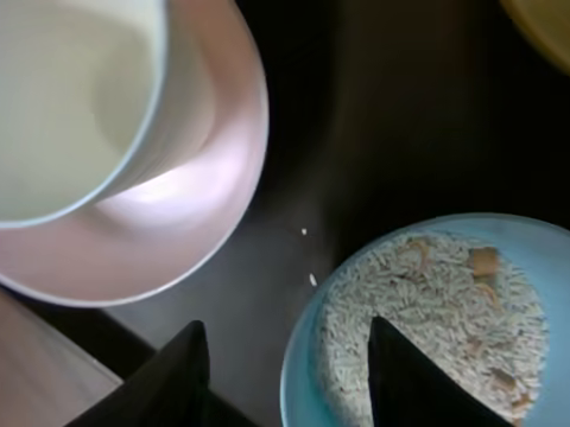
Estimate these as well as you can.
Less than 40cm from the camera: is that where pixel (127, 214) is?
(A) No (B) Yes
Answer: (B) Yes
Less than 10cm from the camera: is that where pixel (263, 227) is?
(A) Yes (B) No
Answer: (B) No
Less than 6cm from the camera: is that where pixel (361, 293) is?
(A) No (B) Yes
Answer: (A) No
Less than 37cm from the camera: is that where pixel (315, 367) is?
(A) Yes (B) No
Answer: (A) Yes
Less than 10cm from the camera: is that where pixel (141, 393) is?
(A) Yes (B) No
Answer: (A) Yes
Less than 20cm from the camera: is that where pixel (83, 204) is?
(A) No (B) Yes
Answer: (B) Yes
